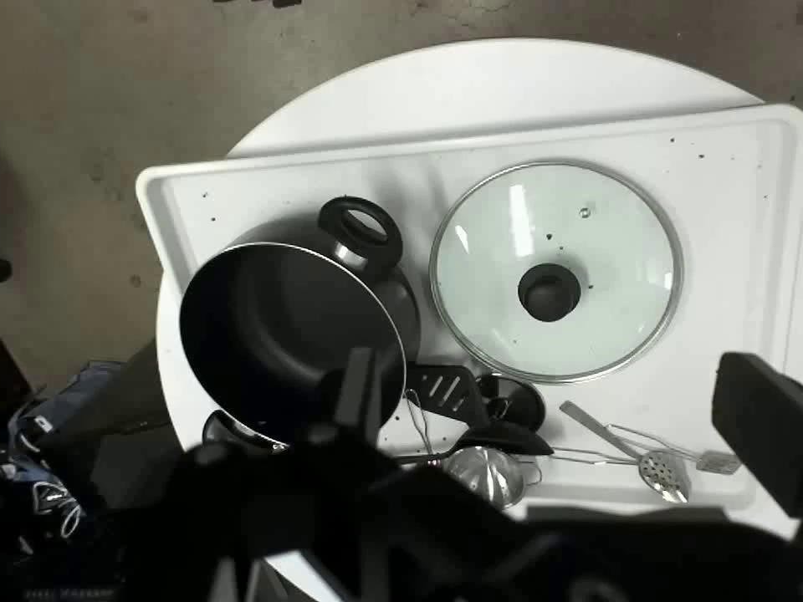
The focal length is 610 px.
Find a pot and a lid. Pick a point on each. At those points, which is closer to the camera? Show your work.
Pot: pixel (299, 295), depth ≈ 71.9 cm
Lid: pixel (556, 249), depth ≈ 61.7 cm
Comparison: 61.7 < 71.9
Closer: lid
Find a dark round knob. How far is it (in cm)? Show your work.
Pixel: (549, 287)
Opposite edges: (530, 269), (568, 313)
Size in the image = √((568 − 530)² + (313 − 269)²) = 58 px
Physical size ≈ 5.5 cm
Distance = focal length × physical size ÷ size in the image = 610 × 5.5 ÷ 58 = 57.8 cm
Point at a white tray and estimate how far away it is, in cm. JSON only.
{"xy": [719, 164], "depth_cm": 54.7}
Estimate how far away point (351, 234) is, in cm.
53.5
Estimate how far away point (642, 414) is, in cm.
68.5
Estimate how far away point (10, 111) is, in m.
1.470
